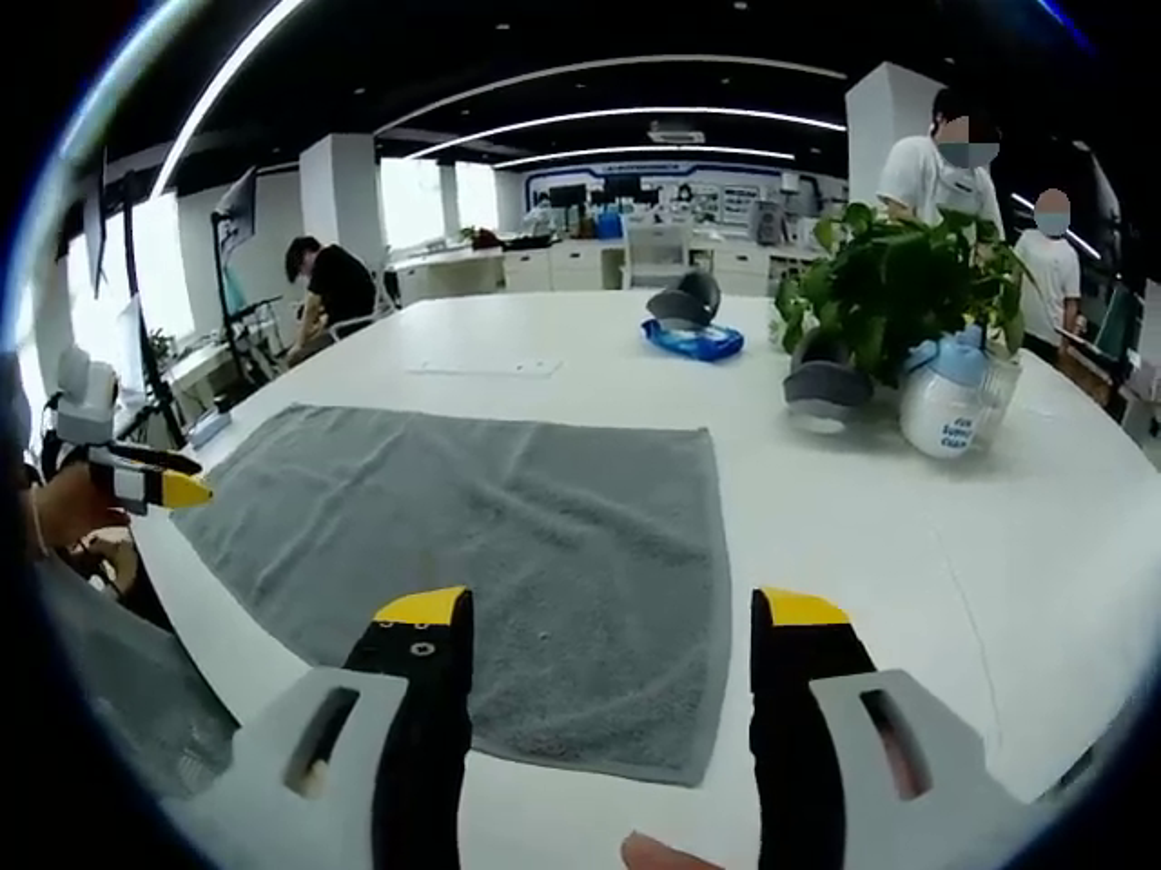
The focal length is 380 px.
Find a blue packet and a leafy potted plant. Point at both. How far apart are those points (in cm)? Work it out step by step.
Blue packet: pixel (712, 343), depth ≈ 57.4 cm
Leafy potted plant: pixel (897, 285), depth ≈ 30.4 cm
Offset in the image plane ≈ 15.0 cm
Depth offset = 57.4 − 30.4 = 27.0 cm
Straight-line distance = √(offset in the image plane² + depth offset²) = √(15.0² + 27.0²) = 30.9 cm
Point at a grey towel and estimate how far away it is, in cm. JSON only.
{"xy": [583, 535], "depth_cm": 28.7}
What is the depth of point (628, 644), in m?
0.205
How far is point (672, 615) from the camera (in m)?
0.221
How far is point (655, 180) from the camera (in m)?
5.560
